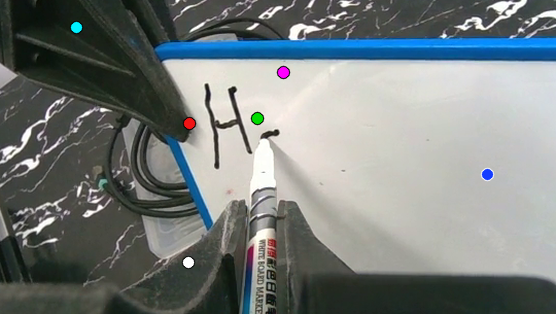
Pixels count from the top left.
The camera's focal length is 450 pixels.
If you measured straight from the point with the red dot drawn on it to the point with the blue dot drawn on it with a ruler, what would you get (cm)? roughly 12.7 centimetres
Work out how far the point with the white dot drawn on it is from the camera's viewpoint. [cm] roughly 9.1 centimetres
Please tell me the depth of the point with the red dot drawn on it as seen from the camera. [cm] roughly 20.4 centimetres
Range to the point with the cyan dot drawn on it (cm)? roughly 18.2 centimetres
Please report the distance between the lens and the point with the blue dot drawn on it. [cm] roughly 16.4 centimetres
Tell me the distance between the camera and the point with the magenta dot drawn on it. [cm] roughly 16.9 centimetres
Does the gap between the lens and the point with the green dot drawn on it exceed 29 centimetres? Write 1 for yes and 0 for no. 0
